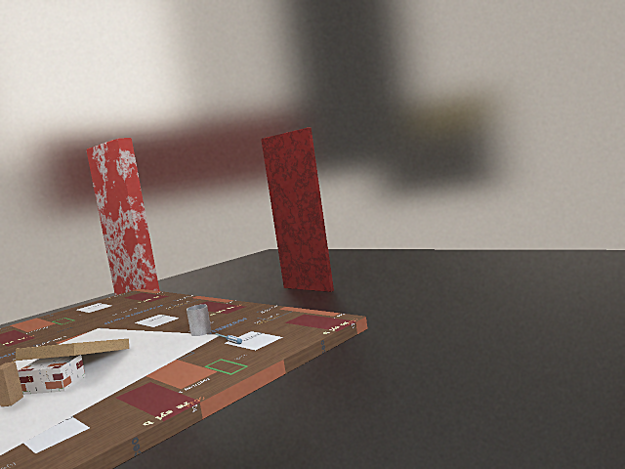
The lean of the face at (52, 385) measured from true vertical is 0°.
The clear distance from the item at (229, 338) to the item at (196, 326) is 40 mm.
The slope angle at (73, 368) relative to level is 90°.
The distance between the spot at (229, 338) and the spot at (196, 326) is 109 mm.
